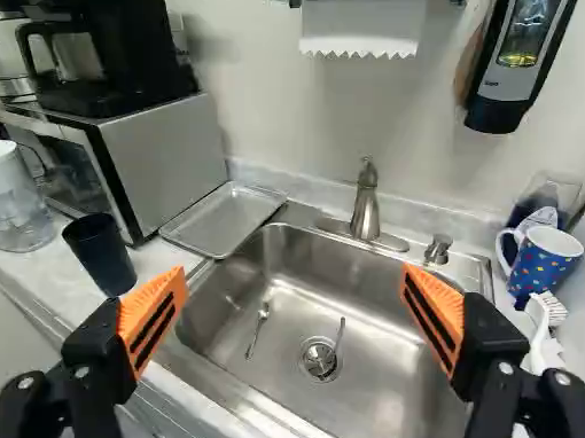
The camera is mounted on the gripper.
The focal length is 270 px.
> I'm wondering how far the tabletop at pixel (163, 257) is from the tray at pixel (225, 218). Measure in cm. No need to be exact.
20 cm
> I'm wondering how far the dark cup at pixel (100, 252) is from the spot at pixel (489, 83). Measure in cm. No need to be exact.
76 cm
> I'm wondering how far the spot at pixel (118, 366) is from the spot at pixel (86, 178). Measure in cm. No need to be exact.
65 cm
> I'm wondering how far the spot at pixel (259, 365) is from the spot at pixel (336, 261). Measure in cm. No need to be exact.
33 cm
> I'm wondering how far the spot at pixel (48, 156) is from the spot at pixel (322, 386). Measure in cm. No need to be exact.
89 cm
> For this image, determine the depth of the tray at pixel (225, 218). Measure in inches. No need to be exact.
32 in
